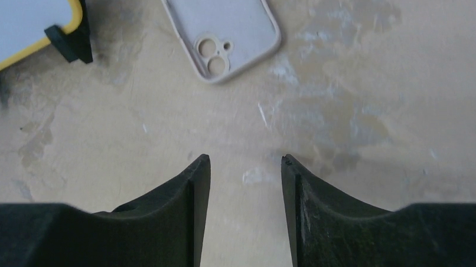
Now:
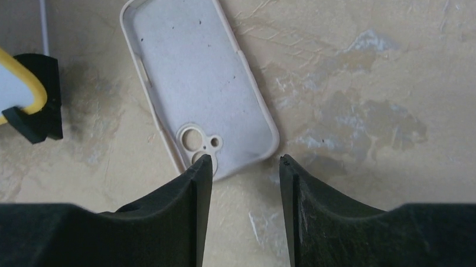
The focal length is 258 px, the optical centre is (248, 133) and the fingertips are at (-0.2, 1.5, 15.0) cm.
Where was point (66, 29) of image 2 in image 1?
out of view
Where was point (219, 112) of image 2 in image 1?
[229, 20]
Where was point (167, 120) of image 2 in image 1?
[185, 33]
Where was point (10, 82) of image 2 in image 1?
out of view
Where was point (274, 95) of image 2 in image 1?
[276, 2]
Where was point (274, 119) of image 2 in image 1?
[277, 21]
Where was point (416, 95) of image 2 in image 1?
out of view
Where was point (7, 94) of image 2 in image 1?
[48, 10]
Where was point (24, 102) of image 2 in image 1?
[63, 20]
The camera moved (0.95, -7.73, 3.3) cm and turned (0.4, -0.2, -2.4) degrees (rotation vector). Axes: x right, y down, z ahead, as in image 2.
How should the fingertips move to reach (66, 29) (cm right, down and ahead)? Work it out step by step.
In image 1: out of view, so can't triangulate
Depth by eye ≈ 22.5 cm
Right of the camera ≈ -16.2 cm
Down from the camera ≈ -9.2 cm
From the fingertips = (right, down, depth) − fingertips = (-16.2, -9.2, 22.5) − (-0.2, 1.5, 15.0) = (-16.0, -10.7, 7.5) cm
Between the fingers? no
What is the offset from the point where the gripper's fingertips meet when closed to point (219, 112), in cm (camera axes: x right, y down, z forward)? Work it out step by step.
In image 1: (229, 20)
Lens distortion: small
With the camera's turn undone = (229, 20) rotated by (-0.4, 0.2, 2.4) degrees = (235, 21)
Shift in y = 21 − 112 = -91 px
Pixels from centre = 21 − 133 = -112 px
Depth = (focal length × move down − pixels from centre × move ahead) ÷ shift = (258 × (-7.73) − (-112) × 3.3) ÷ (-91) = (-1994.34 − (-369.6)) ÷ (-91) = -1624.74 ÷ (-91) = 17.9 cm
Right of the camera = (x − centre x) × depth ÷ focal length = (219 − 248) × 17.9 ÷ 258 = -2.0 cm
Down from the camera = (y − centre y) × depth ÷ focal length = (112 − 133) × 17.9 ÷ 258 = -1.5 cm
From the fingertips = (right, down, depth) − fingertips = (-2.0, -1.5, 17.9) − (-0.2, 1.5, 15.0) = (-1.8, -3.0, 2.9) cm
Between the fingers? no
